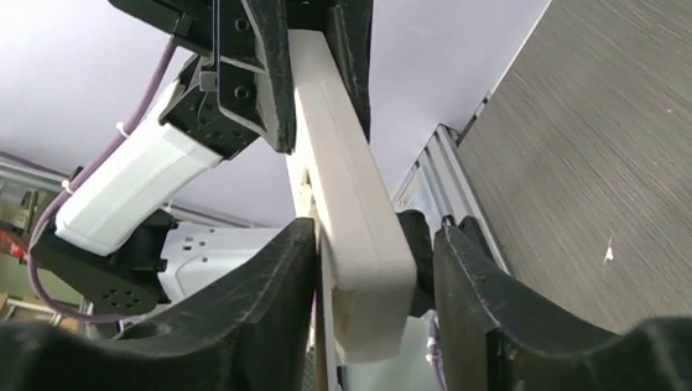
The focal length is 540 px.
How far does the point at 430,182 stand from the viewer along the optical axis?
2.572ft

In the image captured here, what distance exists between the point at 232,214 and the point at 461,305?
2.652ft

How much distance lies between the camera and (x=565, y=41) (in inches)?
22.73

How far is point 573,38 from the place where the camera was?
56.3 centimetres

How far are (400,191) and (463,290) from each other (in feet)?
2.537

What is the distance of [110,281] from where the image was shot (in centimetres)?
48.9

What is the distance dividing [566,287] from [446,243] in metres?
0.397

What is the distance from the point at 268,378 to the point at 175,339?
0.022 m

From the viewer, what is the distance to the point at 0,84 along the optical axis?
723mm

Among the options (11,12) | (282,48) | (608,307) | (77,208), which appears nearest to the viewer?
(282,48)

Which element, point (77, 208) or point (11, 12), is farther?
point (11, 12)

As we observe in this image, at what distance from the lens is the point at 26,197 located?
788mm

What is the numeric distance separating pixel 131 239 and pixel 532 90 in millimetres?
457

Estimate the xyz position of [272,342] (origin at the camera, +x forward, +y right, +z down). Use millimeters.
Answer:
(88, -11, 23)

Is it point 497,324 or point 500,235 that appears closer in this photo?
point 497,324

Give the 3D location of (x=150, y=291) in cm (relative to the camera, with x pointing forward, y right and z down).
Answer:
(50.2, -17.5, 8.6)

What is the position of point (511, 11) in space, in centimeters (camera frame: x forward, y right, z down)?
(70.4, 22.7, -25.1)

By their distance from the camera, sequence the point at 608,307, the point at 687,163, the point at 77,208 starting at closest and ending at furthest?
1. the point at 687,163
2. the point at 608,307
3. the point at 77,208

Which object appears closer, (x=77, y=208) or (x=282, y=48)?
(x=282, y=48)

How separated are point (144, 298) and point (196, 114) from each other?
21.9 centimetres

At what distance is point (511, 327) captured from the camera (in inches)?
2.79

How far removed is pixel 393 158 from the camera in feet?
2.763

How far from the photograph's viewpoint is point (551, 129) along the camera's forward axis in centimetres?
55.5
